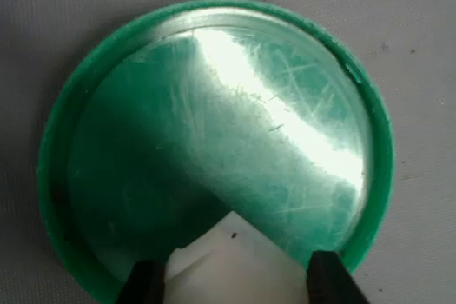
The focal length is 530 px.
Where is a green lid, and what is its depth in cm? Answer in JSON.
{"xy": [219, 118], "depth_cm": 13.0}
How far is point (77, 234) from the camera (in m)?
0.134
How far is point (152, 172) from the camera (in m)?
0.132
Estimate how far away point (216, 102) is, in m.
0.129
